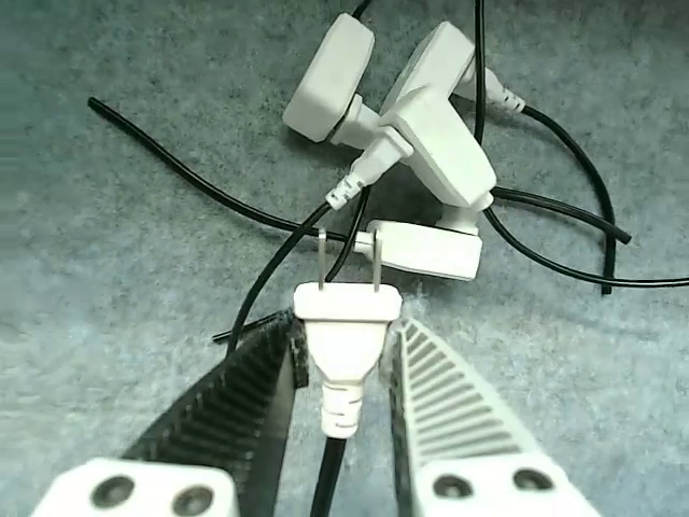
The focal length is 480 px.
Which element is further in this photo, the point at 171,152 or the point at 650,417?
the point at 650,417

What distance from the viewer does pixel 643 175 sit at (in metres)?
0.276

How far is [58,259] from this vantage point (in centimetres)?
20.5

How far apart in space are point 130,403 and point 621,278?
0.242m

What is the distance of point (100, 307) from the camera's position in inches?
8.21

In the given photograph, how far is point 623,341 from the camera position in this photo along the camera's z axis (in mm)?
271

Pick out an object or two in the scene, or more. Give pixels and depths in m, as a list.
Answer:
- white sockets [429,250]: 0.213 m
- white plug [347,307]: 0.124 m

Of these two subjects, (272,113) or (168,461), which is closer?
(168,461)

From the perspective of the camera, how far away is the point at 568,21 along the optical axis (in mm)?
266

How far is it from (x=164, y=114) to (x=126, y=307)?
86 mm

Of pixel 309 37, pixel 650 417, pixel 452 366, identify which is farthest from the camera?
pixel 650 417

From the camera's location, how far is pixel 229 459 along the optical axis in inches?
3.31

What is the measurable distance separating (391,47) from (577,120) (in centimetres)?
11.1

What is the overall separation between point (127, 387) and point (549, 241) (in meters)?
0.219

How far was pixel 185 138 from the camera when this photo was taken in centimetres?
21.8

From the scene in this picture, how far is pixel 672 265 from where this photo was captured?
28.0 cm

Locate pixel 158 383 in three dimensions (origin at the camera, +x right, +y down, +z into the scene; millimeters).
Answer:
(-81, 55, 214)

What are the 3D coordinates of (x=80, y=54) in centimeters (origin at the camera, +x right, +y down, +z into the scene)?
(-11.2, -8.7, 20.7)
